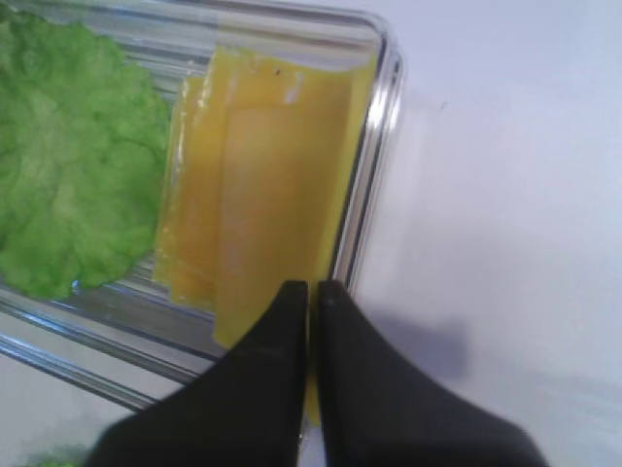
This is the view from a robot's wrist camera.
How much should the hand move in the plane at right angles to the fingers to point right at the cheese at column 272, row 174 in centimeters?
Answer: left 1.3 cm, up 2.3 cm
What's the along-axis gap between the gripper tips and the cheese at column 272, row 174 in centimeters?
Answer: approximately 5.2 cm
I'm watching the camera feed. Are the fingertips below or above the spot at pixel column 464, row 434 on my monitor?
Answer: above
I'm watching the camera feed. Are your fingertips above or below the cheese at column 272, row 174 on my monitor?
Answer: below
